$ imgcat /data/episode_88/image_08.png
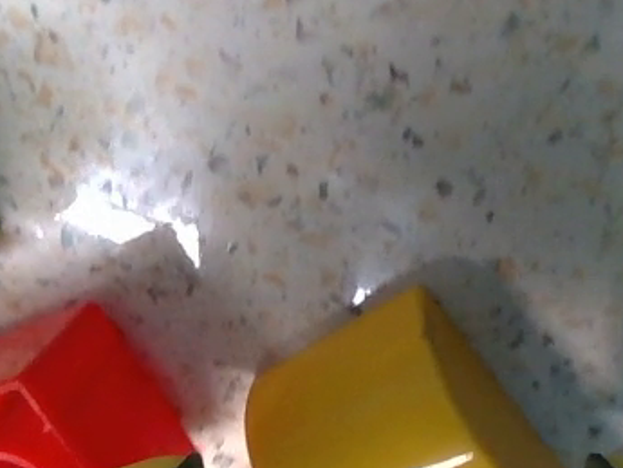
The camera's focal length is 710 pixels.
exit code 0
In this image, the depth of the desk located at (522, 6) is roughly 7.9 centimeters.
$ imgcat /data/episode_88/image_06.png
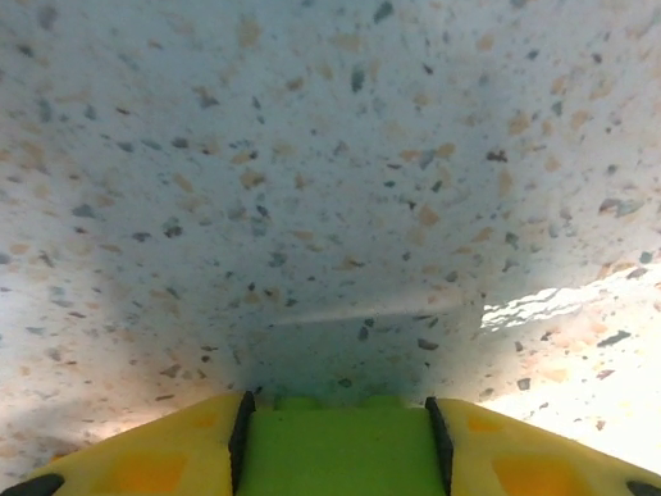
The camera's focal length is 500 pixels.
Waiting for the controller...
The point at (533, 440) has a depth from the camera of 7.1 centimeters.
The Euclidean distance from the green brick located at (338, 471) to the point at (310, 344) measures 2.1 centimeters.
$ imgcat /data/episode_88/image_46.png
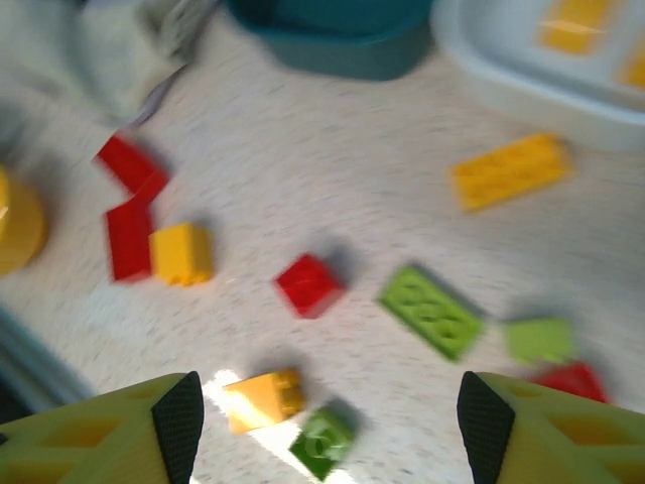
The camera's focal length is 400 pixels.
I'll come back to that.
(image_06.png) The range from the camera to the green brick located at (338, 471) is 7.7 centimeters.
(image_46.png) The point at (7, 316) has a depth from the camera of 37.6 centimeters.
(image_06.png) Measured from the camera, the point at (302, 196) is 7.1 centimeters away.
